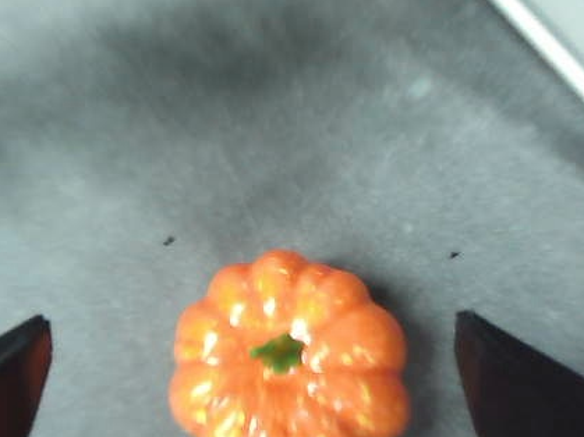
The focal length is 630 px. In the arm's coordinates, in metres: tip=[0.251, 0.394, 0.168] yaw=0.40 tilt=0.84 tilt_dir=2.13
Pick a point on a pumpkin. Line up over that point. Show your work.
Pumpkin: at (289, 372)
Where the gripper would land: (296, 394)
Error right in the picture ≈ -0.002 m
Error up in the picture ≈ 0.006 m
Picture right, in the arm's axes = (cos(yaw), sin(yaw)) = (cos(0.40), sin(0.40)) = (0.921, 0.389)
Picture up, in the arm's axes = (-sin(yaw), cos(yaw)) = (-0.389, 0.921)
Move = error right · picture right + error up · picture up = -0.002 · (0.921, 0.389) + 0.006 · (-0.389, 0.921) = (-0.004, 0.005) m
Target = tip + move = (0.251, 0.394) + (-0.004, 0.005) = (0.247, 0.399) m
Length of the move = √((-0.004)² + 0.005²) = 0.006 m
Lined up already (within 0.02 m)? 0.006 < 0.02, so yes
